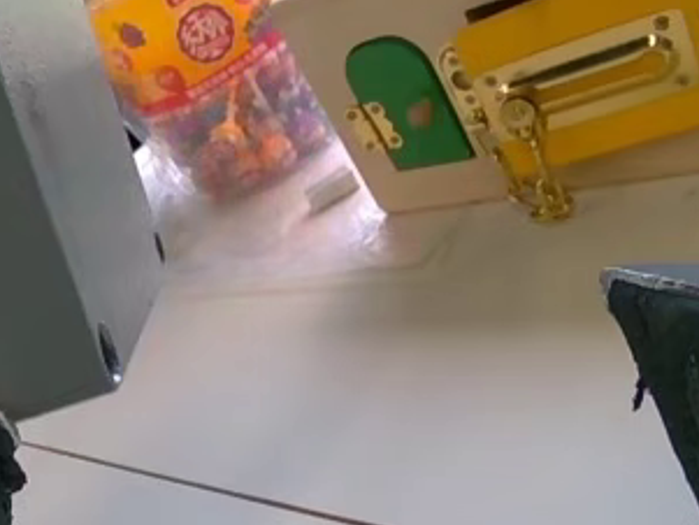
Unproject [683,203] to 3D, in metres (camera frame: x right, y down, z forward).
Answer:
(0.126, -0.022, 0.366)

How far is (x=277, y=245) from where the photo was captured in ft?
1.642

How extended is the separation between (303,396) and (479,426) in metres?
0.083

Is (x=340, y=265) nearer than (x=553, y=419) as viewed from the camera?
No

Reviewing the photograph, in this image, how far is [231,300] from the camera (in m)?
0.466

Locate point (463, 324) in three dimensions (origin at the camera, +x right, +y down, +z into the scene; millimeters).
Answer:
(45, 25, 372)

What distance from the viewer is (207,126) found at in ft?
1.781

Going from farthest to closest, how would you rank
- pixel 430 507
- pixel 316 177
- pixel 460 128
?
pixel 316 177 → pixel 460 128 → pixel 430 507

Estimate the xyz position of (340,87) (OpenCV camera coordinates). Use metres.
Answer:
(-0.005, -0.079, 0.423)

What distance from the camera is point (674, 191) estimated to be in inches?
14.68

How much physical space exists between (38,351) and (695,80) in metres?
0.292

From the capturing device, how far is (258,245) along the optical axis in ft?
1.673

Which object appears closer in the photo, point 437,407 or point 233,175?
point 437,407

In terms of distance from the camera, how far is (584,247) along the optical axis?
372mm

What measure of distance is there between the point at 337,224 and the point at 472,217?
8.7 cm

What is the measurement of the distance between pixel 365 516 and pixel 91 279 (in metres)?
0.210

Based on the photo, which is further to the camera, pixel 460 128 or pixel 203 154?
pixel 203 154

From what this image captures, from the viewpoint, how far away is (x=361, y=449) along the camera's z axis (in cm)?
33.3

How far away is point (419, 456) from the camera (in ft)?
1.048

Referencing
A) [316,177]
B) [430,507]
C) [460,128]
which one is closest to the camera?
[430,507]

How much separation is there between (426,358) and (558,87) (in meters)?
0.114

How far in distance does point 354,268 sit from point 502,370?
12.3cm

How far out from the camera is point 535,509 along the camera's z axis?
0.928 feet
